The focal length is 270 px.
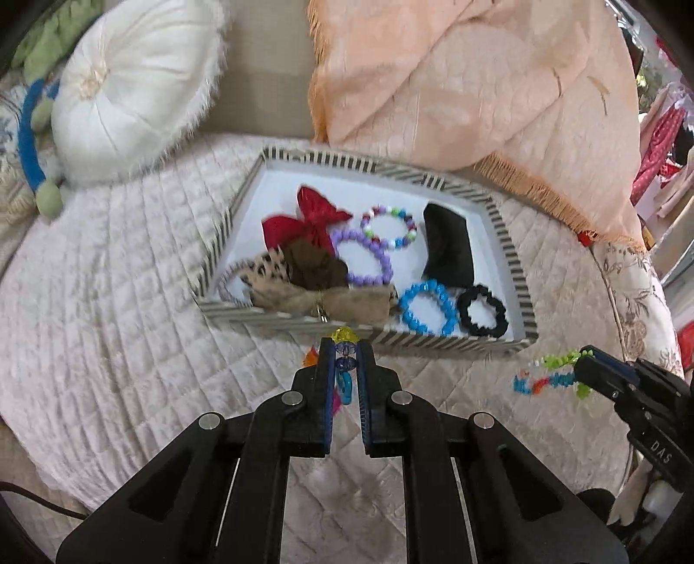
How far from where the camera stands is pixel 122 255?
23.1cm

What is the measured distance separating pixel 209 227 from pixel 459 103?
394mm

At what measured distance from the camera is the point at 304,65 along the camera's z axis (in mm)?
326

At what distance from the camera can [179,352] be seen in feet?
0.638

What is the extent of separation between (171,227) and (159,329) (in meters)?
0.129

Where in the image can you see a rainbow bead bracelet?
[343, 347]

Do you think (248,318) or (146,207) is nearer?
(248,318)

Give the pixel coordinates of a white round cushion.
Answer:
(129, 90)

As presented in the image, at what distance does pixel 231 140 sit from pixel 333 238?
302 mm

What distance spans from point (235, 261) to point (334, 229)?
11.2 cm

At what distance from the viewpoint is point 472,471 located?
0.053 metres

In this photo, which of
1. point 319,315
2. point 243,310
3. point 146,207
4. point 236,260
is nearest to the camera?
point 243,310

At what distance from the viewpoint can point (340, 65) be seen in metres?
0.277

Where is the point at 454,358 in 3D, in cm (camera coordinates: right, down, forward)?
(10.7, 7.0, 23.5)

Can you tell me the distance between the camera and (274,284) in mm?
214

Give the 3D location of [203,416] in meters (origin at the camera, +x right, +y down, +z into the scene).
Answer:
(-0.043, 0.041, 0.067)

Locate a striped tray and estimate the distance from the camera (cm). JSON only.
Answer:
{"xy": [507, 244], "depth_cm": 29.7}

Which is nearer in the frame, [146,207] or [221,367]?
[221,367]

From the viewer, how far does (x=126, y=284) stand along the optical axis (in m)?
0.214

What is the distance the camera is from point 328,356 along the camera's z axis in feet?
0.342

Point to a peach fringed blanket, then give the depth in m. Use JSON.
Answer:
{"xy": [477, 87], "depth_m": 0.288}
